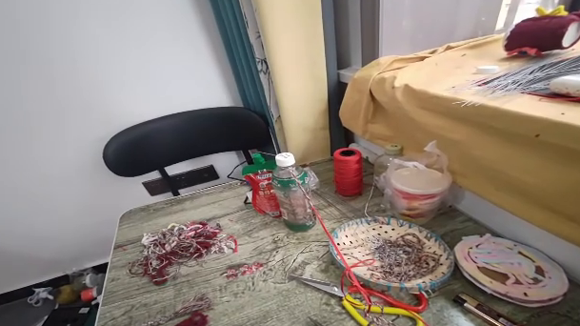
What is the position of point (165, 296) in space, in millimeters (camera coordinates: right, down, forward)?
(-212, 302, 496)

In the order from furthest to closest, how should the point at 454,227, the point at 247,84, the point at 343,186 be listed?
the point at 247,84, the point at 343,186, the point at 454,227

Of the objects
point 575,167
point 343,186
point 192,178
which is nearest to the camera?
point 575,167

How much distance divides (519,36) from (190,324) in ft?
2.699

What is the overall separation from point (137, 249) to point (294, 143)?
494mm

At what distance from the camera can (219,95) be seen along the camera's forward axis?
2.909 ft

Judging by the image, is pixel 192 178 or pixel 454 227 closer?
pixel 454 227

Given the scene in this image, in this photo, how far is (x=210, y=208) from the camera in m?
0.707

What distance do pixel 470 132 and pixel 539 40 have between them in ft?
0.955

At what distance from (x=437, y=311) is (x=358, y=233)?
19.0cm

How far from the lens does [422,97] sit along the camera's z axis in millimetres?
483

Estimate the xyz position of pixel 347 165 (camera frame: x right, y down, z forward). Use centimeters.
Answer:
(11.8, 0.7, 63.4)

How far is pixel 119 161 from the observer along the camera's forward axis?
2.574 ft

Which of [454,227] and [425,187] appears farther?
[454,227]

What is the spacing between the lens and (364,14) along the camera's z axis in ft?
1.929

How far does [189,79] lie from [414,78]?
61.3 centimetres

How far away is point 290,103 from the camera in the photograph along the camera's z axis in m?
0.711

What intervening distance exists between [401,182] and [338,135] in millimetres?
357

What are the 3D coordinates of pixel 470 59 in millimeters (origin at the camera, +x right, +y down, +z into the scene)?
(336, -257, 587)

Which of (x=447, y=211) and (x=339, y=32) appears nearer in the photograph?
(x=447, y=211)

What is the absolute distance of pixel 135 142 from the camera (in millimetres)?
762

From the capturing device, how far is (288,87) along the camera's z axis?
2.231 ft

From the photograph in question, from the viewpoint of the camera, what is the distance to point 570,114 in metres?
0.346
